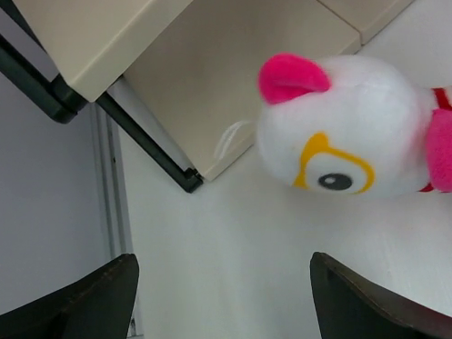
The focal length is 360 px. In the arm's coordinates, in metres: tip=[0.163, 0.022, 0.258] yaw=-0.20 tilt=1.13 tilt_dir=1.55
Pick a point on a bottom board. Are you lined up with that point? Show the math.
Bottom board: pixel (234, 80)
Where the gripper would land if lowered vertically: (309, 285)
Gap right in the image ≈ -0.069 m
Gap up in the image ≈ 0.236 m
Image right, in the arm's axes = (cos(yaw), sin(yaw)) = (cos(-0.20), sin(-0.20)) = (0.980, -0.199)
Image up, in the arm's axes = (-sin(yaw), cos(yaw)) = (0.199, 0.980)
Move = gap right × image right + gap up × image up = -0.069 × (0.980, -0.199) + 0.236 × (0.199, 0.980) = (-0.021, 0.245) m
New position = tip + move = (0.163, 0.022) + (-0.021, 0.245) = (0.142, 0.267) m
Distance to move = √((-0.021)² + 0.245²) = 0.246 m
Lined up (within 0.02 m)? 0.246 ≥ 0.02, so no
